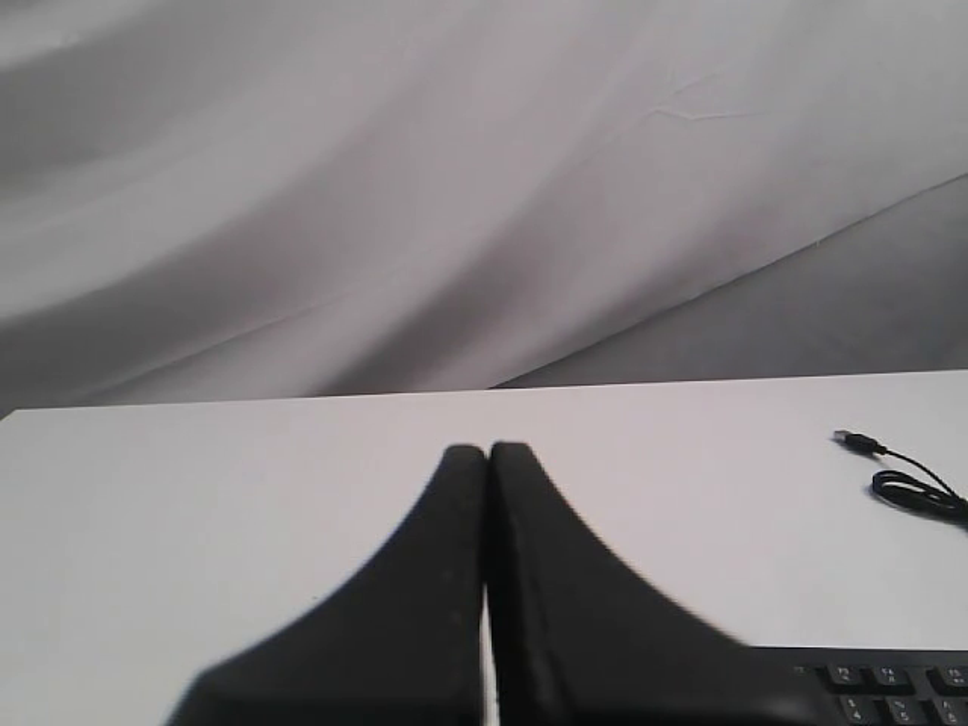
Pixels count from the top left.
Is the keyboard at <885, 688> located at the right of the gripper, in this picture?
yes
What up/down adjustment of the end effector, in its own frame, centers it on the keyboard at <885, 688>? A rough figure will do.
13 centimetres down
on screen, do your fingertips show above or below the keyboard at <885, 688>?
above
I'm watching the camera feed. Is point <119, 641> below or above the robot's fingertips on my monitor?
below
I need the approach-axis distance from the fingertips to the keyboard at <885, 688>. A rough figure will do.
9 centimetres
